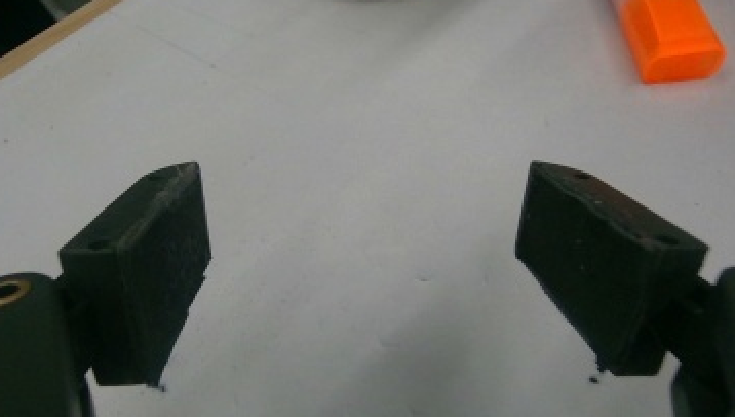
Determine whether pixel (327, 413) is located at a distance greater than 9 in from the camera. Yes or no?
No

Which lies at a shorter distance from the camera: pixel (278, 146) or pixel (132, 253)?
pixel (132, 253)

Which one's further back, pixel (358, 235) or pixel (506, 300)?
pixel (358, 235)

Estimate depth: pixel (497, 383). I need it in inches. Digits only.
4.7

Report the depth value at pixel (619, 257). I need it in inches. Digits only.
3.1

